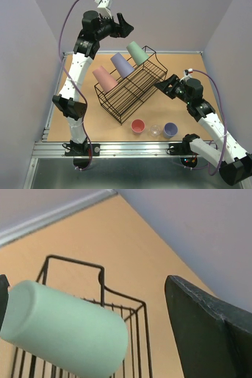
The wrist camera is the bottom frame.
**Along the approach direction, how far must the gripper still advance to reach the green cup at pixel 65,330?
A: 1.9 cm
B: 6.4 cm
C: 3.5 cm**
C

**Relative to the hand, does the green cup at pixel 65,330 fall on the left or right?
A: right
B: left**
B

